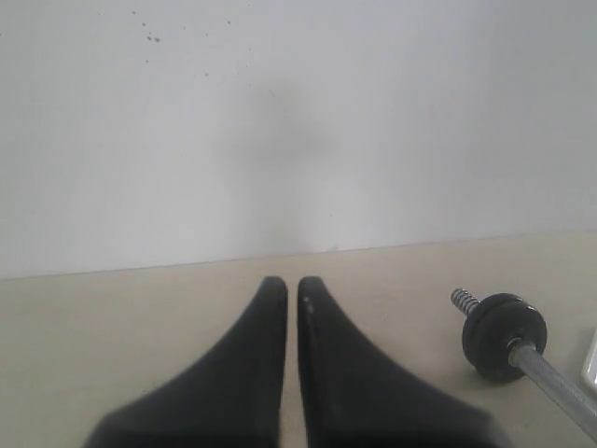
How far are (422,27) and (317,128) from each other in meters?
0.21

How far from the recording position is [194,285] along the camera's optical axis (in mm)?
651

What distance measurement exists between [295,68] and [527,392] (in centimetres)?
49.2

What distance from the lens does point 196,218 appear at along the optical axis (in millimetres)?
687

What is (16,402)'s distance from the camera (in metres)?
0.43

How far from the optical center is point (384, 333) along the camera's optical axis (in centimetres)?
58.0

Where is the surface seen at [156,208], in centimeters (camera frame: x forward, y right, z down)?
(66.2, -20.2, 0.8)

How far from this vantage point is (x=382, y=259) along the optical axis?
2.558 ft

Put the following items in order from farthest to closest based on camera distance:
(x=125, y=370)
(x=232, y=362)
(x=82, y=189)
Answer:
(x=82, y=189) → (x=125, y=370) → (x=232, y=362)

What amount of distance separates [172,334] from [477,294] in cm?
44.3

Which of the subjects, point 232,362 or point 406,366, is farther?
point 406,366

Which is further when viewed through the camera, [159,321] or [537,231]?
[537,231]

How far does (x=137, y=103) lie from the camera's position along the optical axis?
23.89 inches

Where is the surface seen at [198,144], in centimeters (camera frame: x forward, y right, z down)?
(64.9, -13.9, -8.3)

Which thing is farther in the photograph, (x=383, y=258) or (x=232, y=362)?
(x=383, y=258)

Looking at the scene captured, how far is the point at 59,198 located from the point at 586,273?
32.91 inches

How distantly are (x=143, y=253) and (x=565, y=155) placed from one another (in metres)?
0.78

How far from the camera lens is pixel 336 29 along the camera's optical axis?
0.65 metres

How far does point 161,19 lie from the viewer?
22.89 inches

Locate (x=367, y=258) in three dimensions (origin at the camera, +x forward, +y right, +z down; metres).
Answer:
(0.779, 0.120, 0.093)

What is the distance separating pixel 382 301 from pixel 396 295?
31mm

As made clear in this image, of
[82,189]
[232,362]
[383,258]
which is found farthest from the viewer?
[383,258]

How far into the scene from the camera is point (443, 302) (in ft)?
2.17
